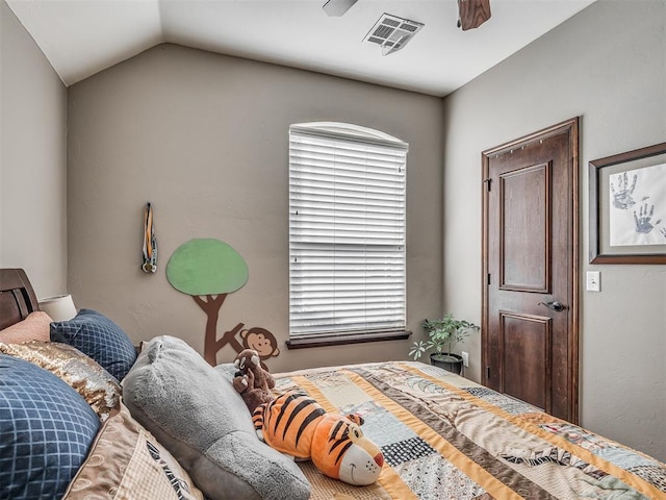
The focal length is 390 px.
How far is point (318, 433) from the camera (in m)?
1.17
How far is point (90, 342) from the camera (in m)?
1.35
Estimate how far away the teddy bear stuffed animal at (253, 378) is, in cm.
160.7
